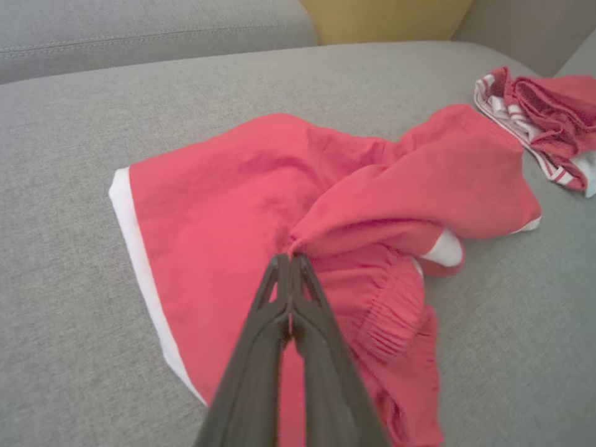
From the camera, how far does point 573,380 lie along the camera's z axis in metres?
0.203

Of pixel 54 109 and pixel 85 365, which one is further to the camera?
pixel 54 109

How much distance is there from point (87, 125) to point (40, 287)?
0.135m

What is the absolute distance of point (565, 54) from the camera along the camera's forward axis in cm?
71.1

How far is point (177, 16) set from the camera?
42.9 cm

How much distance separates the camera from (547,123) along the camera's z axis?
32.4 cm

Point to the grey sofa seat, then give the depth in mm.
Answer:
(15, 187), 181 mm

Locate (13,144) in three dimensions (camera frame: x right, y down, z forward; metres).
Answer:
(-0.200, -0.056, 0.202)

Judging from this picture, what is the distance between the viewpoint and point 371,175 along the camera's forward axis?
0.171 metres

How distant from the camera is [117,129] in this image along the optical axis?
22.7 centimetres

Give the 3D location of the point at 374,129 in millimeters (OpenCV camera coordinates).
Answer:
(70, -86, 285)

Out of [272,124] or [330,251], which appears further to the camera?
[272,124]

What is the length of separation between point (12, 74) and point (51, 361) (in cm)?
39.4

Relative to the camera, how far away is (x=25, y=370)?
128 mm

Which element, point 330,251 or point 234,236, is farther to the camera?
point 234,236

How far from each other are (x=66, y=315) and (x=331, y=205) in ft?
0.473

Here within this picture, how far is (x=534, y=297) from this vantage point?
22.5 centimetres

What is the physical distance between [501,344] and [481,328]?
0.055ft

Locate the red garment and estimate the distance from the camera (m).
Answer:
(225, 205), 0.178 m
